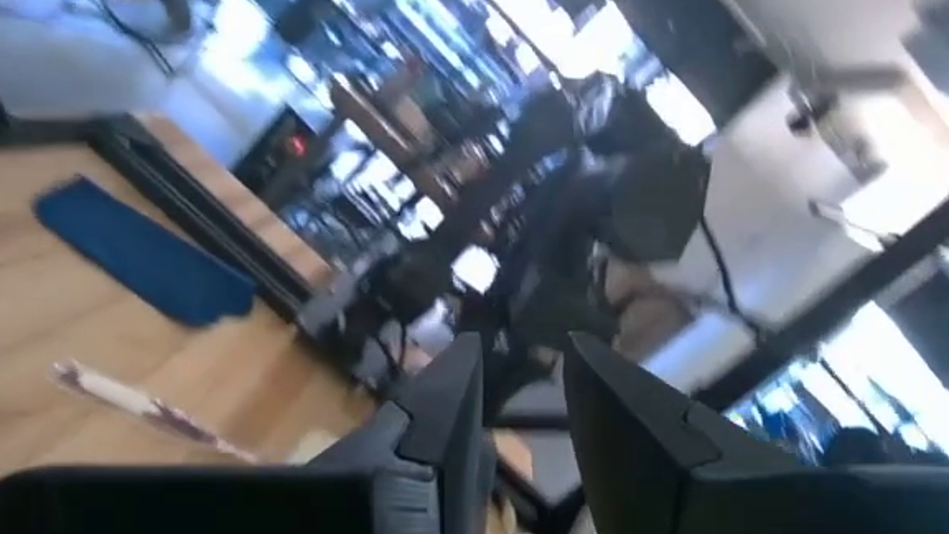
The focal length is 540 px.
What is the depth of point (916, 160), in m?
3.607
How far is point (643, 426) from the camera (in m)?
0.068
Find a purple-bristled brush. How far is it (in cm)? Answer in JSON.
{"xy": [74, 378], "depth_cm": 38.6}
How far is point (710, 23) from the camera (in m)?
4.220
